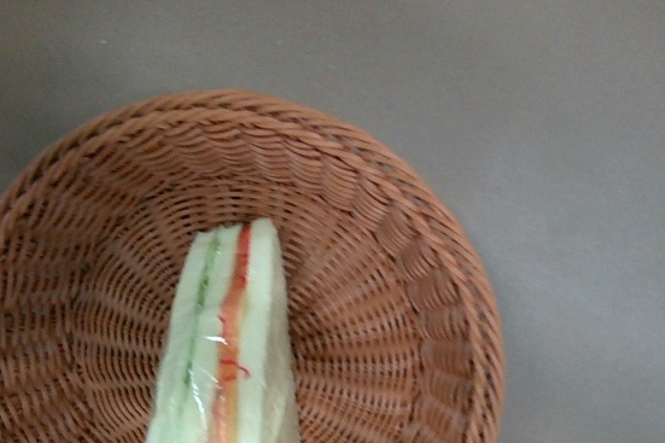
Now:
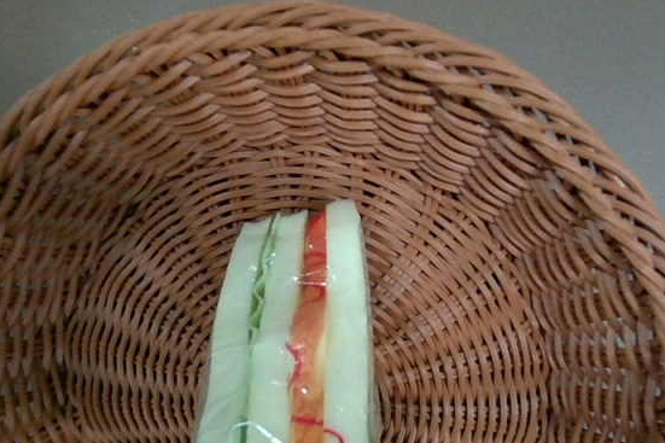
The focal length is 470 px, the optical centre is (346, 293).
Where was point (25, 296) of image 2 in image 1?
[44, 283]
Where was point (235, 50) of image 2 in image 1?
[187, 121]
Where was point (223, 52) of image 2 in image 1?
[179, 122]
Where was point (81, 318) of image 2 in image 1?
[83, 299]
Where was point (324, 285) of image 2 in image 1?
[245, 276]
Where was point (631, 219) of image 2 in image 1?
[448, 236]
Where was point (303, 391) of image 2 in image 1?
[225, 344]
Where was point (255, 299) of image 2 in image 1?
[201, 286]
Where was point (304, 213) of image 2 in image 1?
[239, 225]
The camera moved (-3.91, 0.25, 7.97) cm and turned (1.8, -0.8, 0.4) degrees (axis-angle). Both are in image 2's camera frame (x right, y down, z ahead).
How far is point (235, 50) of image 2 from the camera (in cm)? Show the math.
Same point in image 1: (187, 121)
Lens distortion: small
With the camera's turn undone = (187, 121) rotated by (-1.8, 0.8, -0.4) degrees = (195, 139)
Disparity in y = 139 − 50 = 89 px
Pixels from centre = 139 − 293 = -154 px
Depth = (focal length × move down − pixels from centre × move ahead) / disparity = (470 × 0.25 − (-154) × 7.97) / 89 = (117.5 − (-1227.38)) / 89 = 1344.88 / 89 = 15.1 cm
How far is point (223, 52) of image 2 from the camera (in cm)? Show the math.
Same point in image 1: (179, 122)
Lens distortion: small
With the camera's turn undone = (179, 122) rotated by (-1.8, 0.8, -0.4) degrees = (187, 140)
Disparity in y = 140 − 52 = 88 px
Pixels from centre = 140 − 293 = -153 px
Depth = (focal length × move down − pixels from centre × move ahead) / disparity = (470 × 0.25 − (-153) × 7.97) / 88 = (117.5 − (-1219.41)) / 88 = 1336.91 / 88 = 15.2 cm
